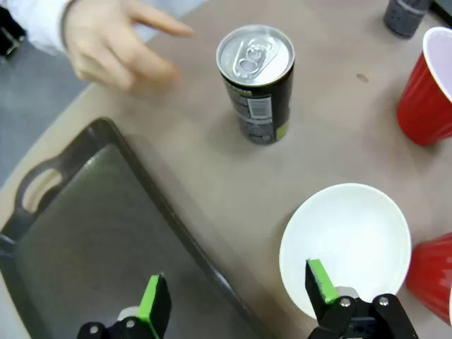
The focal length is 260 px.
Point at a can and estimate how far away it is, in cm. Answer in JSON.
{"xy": [256, 80], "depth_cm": 15.4}
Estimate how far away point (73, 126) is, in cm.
30.3
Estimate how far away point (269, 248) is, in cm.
23.2
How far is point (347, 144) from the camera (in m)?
0.241
